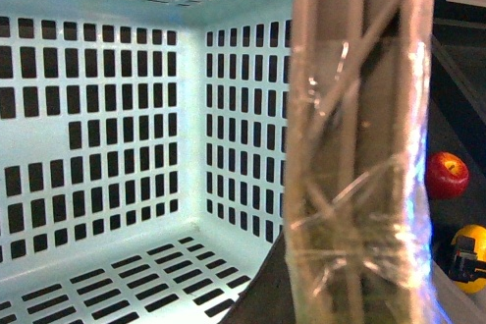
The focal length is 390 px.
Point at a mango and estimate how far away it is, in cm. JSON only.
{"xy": [481, 253], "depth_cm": 58.9}
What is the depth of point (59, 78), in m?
0.289
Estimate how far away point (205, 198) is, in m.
0.382
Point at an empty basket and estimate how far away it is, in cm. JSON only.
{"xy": [102, 122], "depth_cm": 31.7}
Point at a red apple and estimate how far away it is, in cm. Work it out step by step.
Position in the image: (447, 174)
Edges: (448, 152), (448, 198)
Size in the image = 198 - 152 = 46 px
Actual size ≈ 8.3 cm
Depth = focal length × actual size / size in the image = 390 × 8.3 / 46 = 70.4 cm
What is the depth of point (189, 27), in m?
0.348
